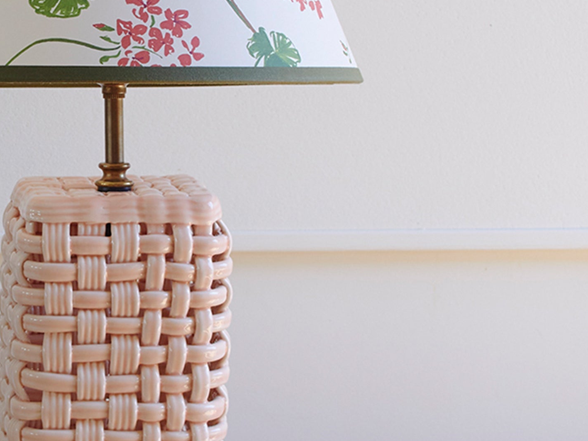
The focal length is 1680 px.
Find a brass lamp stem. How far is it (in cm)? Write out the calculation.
Pixel: (115, 141)
Edges: (115, 84), (115, 191)
Size in pixels = 191 - 84 = 107 px
Physical size: about 7.0 cm
Depth = focal length * physical size / size in pixels = 1680 * 7.0 / 107 = 109.9 cm
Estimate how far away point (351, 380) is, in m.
1.445
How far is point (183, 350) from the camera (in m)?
1.043
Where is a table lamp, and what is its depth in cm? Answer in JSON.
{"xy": [108, 261], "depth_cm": 103.7}
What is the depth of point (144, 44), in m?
0.930
